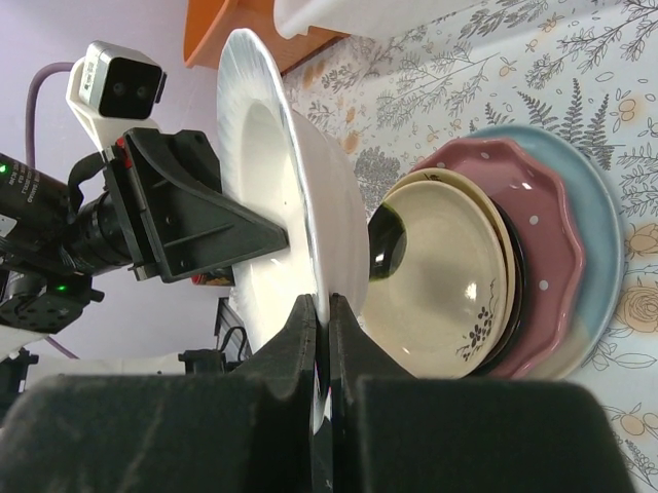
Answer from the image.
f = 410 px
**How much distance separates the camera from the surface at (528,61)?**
30.5 centimetres

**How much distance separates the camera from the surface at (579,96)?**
27.0 centimetres

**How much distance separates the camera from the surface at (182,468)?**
3.0 centimetres

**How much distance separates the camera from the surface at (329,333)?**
10.4 centimetres

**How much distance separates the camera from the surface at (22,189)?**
26.1 centimetres

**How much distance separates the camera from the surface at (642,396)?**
22.5 centimetres

